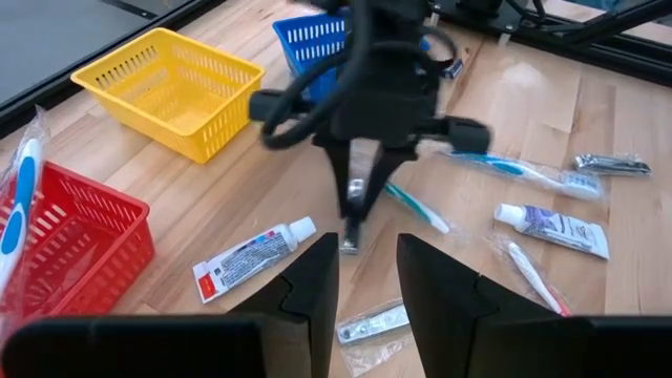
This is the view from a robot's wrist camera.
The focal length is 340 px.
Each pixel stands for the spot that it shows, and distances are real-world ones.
The estimated distance from the point at (502, 247) to the point at (105, 129) is 417 millimetres.
The point at (648, 168) appears at a camera distance of 355 millimetres.
The scene depth at the point at (105, 129) is 361 millimetres.
